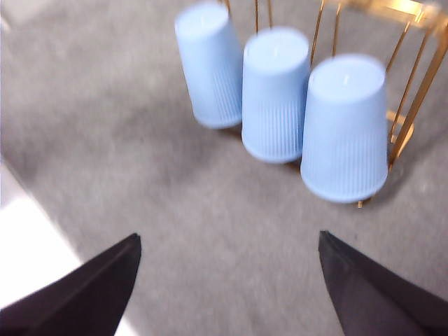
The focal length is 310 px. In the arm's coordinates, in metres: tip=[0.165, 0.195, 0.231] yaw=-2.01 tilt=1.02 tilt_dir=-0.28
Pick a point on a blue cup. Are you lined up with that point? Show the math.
Blue cup: pixel (344, 159)
Spot straight below the gripper: (282, 332)
Error right in the picture ≈ 0.071 m
Error up in the picture ≈ 0.112 m
Picture right, in the arm's axes = (cos(yaw), sin(yaw)) = (cos(-2.01), sin(-2.01)) = (-0.425, -0.905)
Picture up, in the arm's axes = (-sin(yaw), cos(yaw)) = (0.905, -0.425)
Move = error right · picture right + error up · picture up = 0.071 · (-0.425, -0.905) + 0.112 · (0.905, -0.425) = (0.071, -0.112) m
Target = tip + move = (0.165, 0.195) + (0.071, -0.112) = (0.236, 0.083) m
Distance to move = √(0.071² + (-0.112)²) = 0.133 m
Lined up (within 0.02 m)? 0.133 ≥ 0.02, so no
